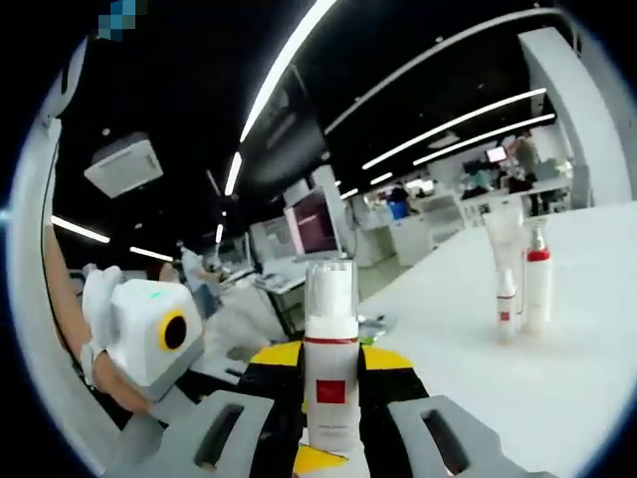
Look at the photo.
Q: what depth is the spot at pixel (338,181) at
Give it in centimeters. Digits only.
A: 456.7
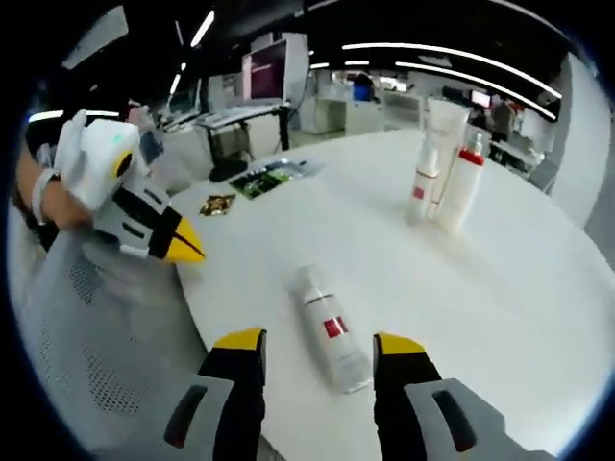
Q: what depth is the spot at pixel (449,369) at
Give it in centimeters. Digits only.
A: 13.2
